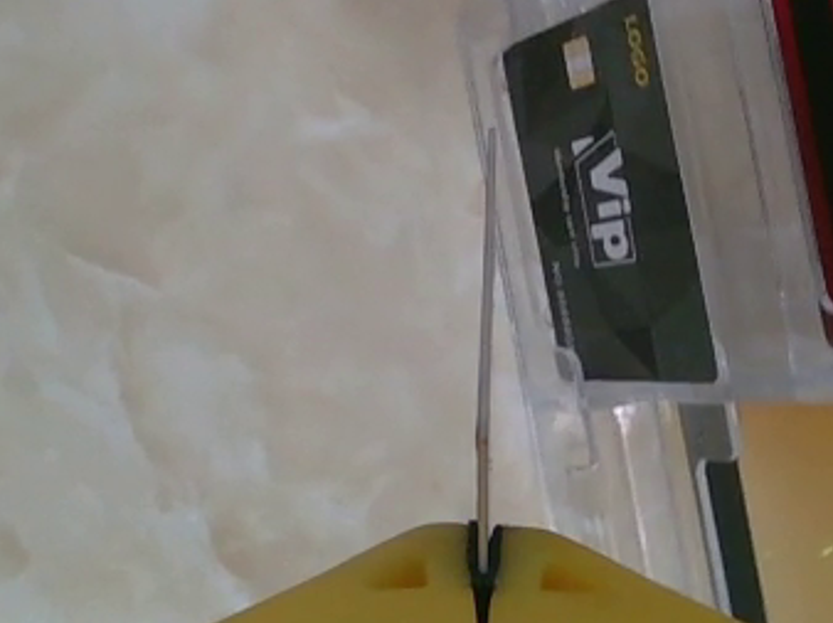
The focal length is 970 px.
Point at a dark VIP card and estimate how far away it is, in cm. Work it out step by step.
Pixel: (600, 158)
Opposite edges: (572, 20), (642, 381)
Size in pixels = √((642 - 572)² + (381 - 20)²) = 368 px
Physical size ≈ 8.4 cm
Depth = focal length · physical size / size in pixels = 970 · 8.4 / 368 = 22.1 cm
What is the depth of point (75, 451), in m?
0.225
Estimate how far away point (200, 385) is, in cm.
23.1
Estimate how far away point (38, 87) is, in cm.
22.7
